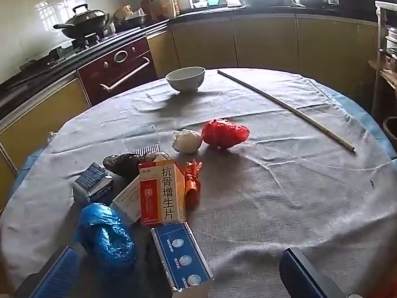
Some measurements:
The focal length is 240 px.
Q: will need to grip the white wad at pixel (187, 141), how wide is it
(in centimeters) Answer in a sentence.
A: To fit around the white wad at pixel (187, 141), the fingers should spread 5.3 cm.
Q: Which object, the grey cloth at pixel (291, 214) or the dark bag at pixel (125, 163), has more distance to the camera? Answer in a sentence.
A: In this photo, of the grey cloth at pixel (291, 214) and the dark bag at pixel (125, 163), the more distant one is the dark bag.
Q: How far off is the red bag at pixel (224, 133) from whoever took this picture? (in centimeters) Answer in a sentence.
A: Along the camera's viewing axis, the red bag at pixel (224, 133) is 41.1 cm out.
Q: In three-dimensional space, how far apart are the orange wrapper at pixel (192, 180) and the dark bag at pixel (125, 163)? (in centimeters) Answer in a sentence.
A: As the crow flies, the orange wrapper at pixel (192, 180) to the dark bag at pixel (125, 163) is 12.2 cm.
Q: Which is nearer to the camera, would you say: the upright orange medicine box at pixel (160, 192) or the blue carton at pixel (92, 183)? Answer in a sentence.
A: Between the upright orange medicine box at pixel (160, 192) and the blue carton at pixel (92, 183), the one that comes first in depth is the upright orange medicine box.
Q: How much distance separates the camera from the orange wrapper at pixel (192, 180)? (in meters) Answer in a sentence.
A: The z-distance from the camera to the orange wrapper at pixel (192, 180) is 0.350 m.
